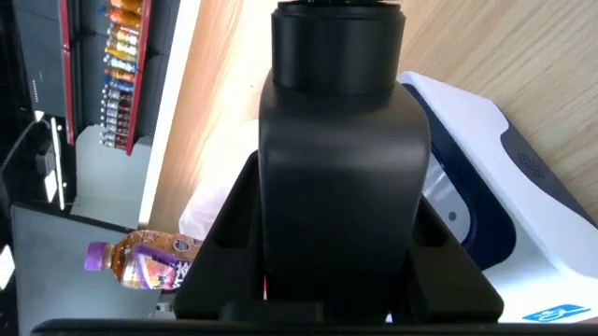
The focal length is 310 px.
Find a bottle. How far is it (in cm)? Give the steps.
Position in the image: (148, 260)
Endpoints: (138, 288), (146, 230)
Span in the image = sqrt((146 - 138)**2 + (288 - 230)**2) = 59 px
Real span ~ 6.3 cm
Depth = focal length * real span / span in the image = 310 * 6.3 / 59 = 33.1 cm
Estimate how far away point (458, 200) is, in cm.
12.3
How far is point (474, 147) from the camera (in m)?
0.122
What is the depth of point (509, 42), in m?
0.181
